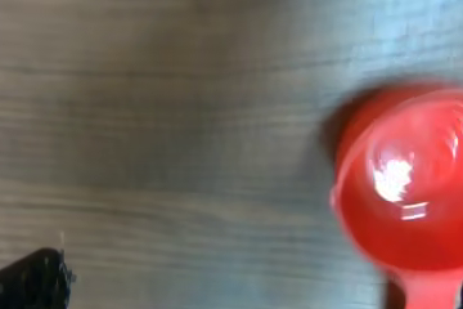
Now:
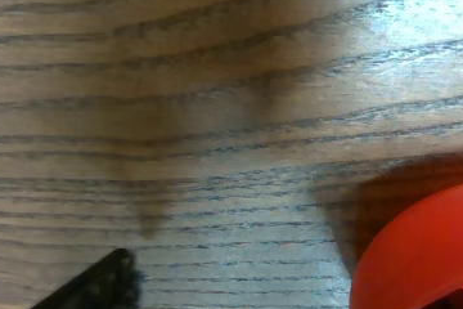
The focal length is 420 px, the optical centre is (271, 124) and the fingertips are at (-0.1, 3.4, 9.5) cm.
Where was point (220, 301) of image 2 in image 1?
[245, 185]
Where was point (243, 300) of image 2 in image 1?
[260, 184]
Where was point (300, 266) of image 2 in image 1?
[300, 155]
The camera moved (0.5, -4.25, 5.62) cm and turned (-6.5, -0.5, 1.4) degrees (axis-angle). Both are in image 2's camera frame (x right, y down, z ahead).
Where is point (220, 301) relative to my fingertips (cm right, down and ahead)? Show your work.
In image 1: (245, 185)
Lens distortion: small
Corrected for the turn = (245, 185) rotated by (6.5, 0.5, -1.4) degrees = (250, 137)
Shift in y = 137 − 301 = -164 px
Pixels from centre = 137 − 124 = 13 px
Depth = (focal length × move down − pixels from centre × move ahead) / shift = (420 × (-4.25) − 13 × 5.62) / (-164) = (-1785 − 73.06) / (-164) = -1858.06 / (-164) = 11.3 cm
Right of the camera = (x − centre x) × depth / focal length = (220 − 271) × 11.3 / 420 = -1.4 cm
Down from the camera = (y − centre y) × depth / focal length = (301 − 124) × 11.3 / 420 = 4.8 cm
From the fingertips = (right, down, depth) − fingertips = (-1.4, 4.8, 11.3) − (-0.1, 3.4, 9.5) = (-1.3, 1.4, 1.8) cm
Is that point where the fingertips would close? no
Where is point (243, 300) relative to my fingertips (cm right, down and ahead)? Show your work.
In image 1: (260, 184)
Lens distortion: small
Corrected for the turn = (260, 184) rotated by (6.5, 0.5, -1.4) degrees = (265, 136)
Shift in y = 136 − 300 = -164 px
Pixels from centre = 136 − 124 = 12 px
Depth = (focal length × move down − pixels from centre × move ahead) / shift = (420 × (-4.25) − 12 × 5.62) / (-164) = (-1785 − 67.44) / (-164) = -1852.44 / (-164) = 11.3 cm
Right of the camera = (x − centre x) × depth / focal length = (243 − 271) × 11.3 / 420 = -0.8 cm
Down from the camera = (y − centre y) × depth / focal length = (300 − 124) × 11.3 / 420 = 4.7 cm
From the fingertips = (right, down, depth) − fingertips = (-0.8, 4.7, 11.3) − (-0.1, 3.4, 9.5) = (-0.7, 1.3, 1.8) cm
Is that point where the fingertips would close? no
